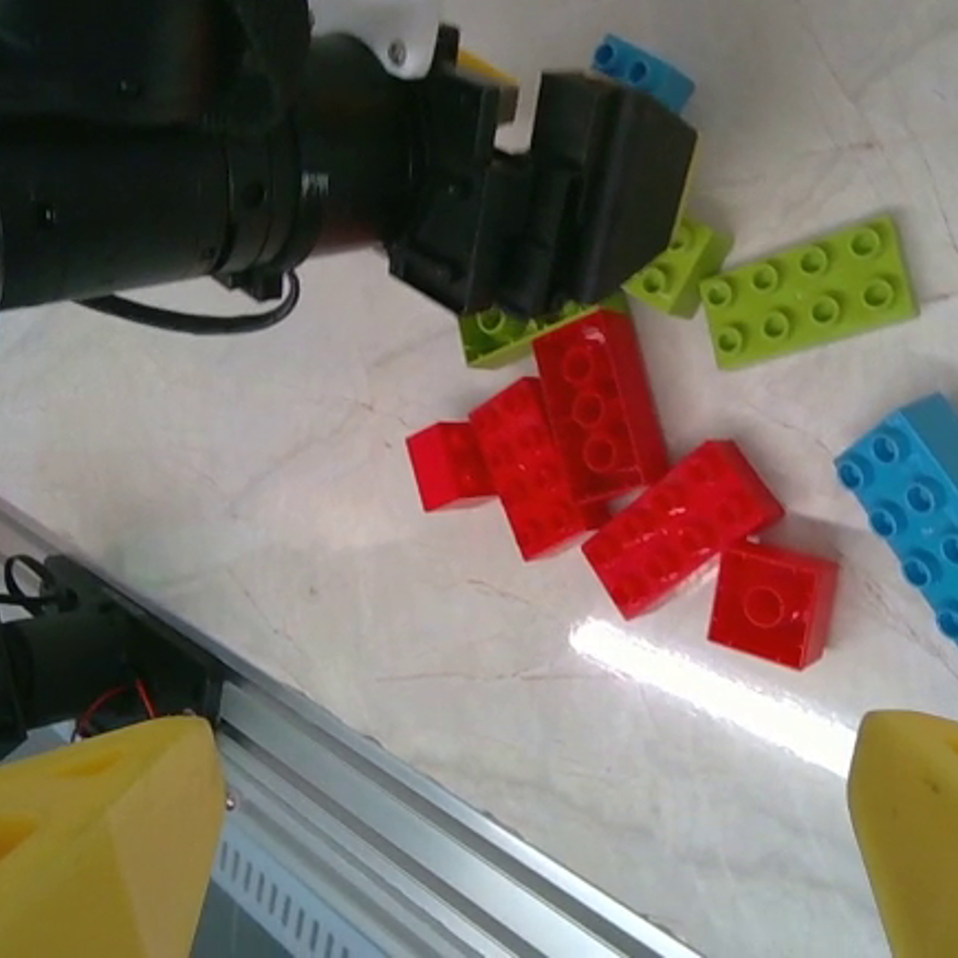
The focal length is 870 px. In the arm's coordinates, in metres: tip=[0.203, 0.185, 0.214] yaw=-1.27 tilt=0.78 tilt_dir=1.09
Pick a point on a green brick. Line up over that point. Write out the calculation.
Green brick: at (809, 291)
Where the gripper would land: (909, 585)
Gap right in the picture: about -0.027 m
Gap up in the picture: about 0.089 m
Picture right, in the arm's axes = (cos(yaw), sin(yaw)) = (cos(-1.27), sin(-1.27)) = (0.296, -0.955)
Picture up, in the arm's axes = (-sin(yaw), cos(yaw)) = (0.955, 0.296)
Move = gap right * picture right + gap up * picture up = -0.027 * (0.296, -0.955) + 0.089 * (0.955, 0.296) = (0.077, 0.052) m
New position = tip + move = (0.203, 0.185) + (0.077, 0.052) = (0.280, 0.237) m
Length of the move = sqrt(0.077^2 + 0.052^2) = 0.093 m
Lined up before the move (within 0.02 m)? 0.093 >= 0.02, so no
